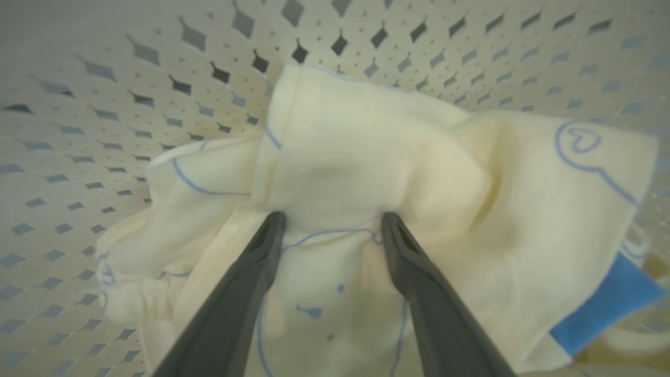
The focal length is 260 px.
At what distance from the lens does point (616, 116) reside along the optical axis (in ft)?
0.506

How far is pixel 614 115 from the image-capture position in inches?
6.08

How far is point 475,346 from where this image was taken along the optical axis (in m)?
0.056

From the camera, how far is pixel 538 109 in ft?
0.479

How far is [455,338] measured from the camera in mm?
59

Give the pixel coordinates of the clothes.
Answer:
(367, 156)
